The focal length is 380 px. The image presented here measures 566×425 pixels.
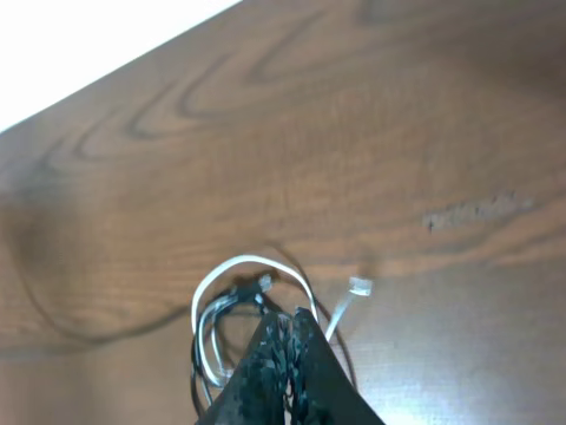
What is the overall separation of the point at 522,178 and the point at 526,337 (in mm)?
123

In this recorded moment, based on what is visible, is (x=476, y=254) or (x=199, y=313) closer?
(x=476, y=254)

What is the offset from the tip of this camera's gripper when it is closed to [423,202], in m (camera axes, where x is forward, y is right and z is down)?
(0.244, 0.126, -0.043)

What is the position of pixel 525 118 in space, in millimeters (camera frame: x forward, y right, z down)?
(311, 197, -76)

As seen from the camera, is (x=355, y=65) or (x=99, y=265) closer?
(x=355, y=65)

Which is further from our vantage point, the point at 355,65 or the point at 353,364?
the point at 355,65

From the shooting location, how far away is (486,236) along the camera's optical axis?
0.314 m

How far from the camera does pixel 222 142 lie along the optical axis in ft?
1.462

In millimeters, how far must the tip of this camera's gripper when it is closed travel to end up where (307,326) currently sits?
11

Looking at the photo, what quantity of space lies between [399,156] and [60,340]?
514mm

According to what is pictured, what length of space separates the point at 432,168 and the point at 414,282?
4.00 inches

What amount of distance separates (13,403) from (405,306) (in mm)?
598

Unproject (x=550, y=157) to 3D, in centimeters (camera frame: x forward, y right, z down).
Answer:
(30.0, 20.9, -4.3)

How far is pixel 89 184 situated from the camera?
54.4 centimetres

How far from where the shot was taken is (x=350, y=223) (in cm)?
36.6

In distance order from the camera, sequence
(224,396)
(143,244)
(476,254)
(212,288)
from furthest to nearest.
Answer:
(143,244)
(212,288)
(476,254)
(224,396)

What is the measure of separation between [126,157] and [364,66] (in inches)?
13.03

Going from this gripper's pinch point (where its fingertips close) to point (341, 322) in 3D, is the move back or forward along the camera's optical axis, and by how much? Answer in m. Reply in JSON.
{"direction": "forward", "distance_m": 0.263}

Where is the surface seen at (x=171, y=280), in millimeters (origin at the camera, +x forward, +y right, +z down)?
(456, -133, 81)

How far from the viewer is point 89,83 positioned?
1.864ft

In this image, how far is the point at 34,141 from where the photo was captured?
2.036 feet

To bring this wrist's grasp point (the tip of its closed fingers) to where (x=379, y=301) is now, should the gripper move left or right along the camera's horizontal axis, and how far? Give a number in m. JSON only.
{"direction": "right", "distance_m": 0.088}

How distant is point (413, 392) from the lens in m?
0.324

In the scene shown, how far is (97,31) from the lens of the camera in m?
0.466

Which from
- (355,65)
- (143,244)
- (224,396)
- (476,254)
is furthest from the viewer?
(143,244)

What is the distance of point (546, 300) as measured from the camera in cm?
29.0

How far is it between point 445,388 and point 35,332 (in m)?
0.559
